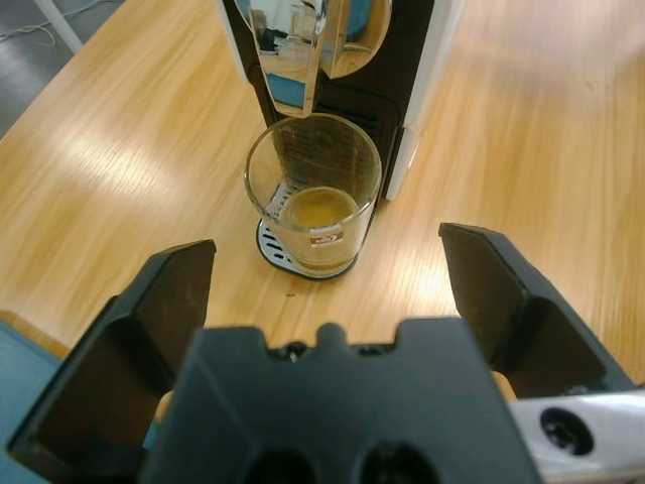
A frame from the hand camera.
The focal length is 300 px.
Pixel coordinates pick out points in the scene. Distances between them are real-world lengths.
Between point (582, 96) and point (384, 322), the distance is 320 mm.
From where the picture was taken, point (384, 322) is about 237 mm away.
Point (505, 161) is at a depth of 282 mm.
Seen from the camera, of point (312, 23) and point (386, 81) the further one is point (386, 81).
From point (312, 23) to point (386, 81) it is 50 mm.
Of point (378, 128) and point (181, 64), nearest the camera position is point (378, 128).
